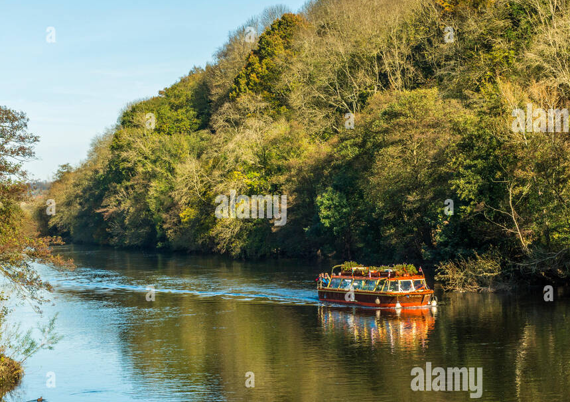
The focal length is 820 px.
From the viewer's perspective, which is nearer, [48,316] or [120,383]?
[120,383]

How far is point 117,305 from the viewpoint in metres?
52.8

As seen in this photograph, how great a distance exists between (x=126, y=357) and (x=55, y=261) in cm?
804

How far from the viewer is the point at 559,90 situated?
192ft

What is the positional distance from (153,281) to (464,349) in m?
37.1

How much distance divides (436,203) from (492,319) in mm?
16268

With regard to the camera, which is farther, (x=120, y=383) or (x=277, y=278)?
(x=277, y=278)

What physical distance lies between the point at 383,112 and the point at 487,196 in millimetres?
17689

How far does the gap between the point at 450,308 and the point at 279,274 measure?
25.8 meters

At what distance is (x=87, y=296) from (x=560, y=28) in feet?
129

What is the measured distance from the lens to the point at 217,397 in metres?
28.3

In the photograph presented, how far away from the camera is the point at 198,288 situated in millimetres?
61940

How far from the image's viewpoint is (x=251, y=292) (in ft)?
190

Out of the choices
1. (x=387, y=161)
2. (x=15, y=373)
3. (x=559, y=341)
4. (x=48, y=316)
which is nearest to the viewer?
(x=15, y=373)

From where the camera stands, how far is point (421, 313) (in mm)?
46900

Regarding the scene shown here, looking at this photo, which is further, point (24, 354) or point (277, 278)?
point (277, 278)

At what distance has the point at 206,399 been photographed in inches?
1103

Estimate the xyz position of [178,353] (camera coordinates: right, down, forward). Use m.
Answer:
(-4.86, 6.92, 36.67)

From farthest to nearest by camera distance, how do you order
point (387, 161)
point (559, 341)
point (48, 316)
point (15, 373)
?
point (387, 161) → point (48, 316) → point (559, 341) → point (15, 373)

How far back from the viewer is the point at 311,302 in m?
53.3

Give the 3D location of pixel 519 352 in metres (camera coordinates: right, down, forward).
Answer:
(9.87, 6.40, 34.59)

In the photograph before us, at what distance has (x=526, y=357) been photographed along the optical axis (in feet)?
110

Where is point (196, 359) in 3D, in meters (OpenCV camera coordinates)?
(-3.86, 6.91, 35.08)
